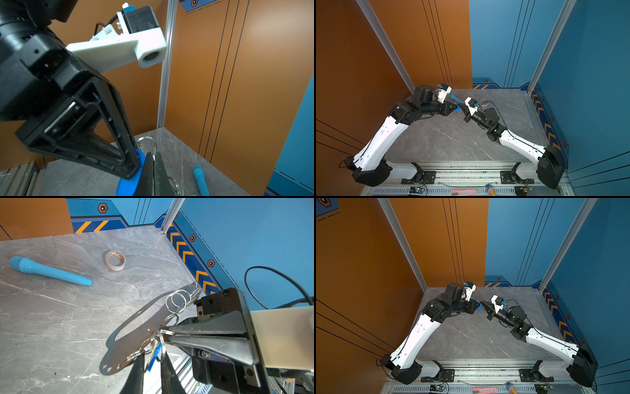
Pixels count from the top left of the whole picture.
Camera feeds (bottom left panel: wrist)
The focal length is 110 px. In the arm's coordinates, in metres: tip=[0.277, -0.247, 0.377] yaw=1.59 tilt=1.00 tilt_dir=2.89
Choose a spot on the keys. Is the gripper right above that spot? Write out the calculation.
Keys: at (158, 347)
Spot straight below the gripper: (152, 357)
Gap right in the picture ≈ 0.001 m
Gap up in the picture ≈ 0.007 m
Picture right, in the arm's axes = (cos(yaw), sin(yaw)) = (cos(1.59), sin(1.59)) = (-0.019, 1.000)
Picture up, in the arm's axes = (-sin(yaw), cos(yaw)) = (-1.000, -0.019)
Move = gap right × picture right + gap up × picture up = 0.001 × (-0.019, 1.000) + 0.007 × (-1.000, -0.019) = (-0.007, 0.001) m
New position = tip + move = (0.277, -0.247) + (-0.007, 0.001) = (0.270, -0.246) m
Length of the move = √((-0.007)² + 0.001²) = 0.007 m
Lined up (within 0.02 m)? 0.007 < 0.02, so yes
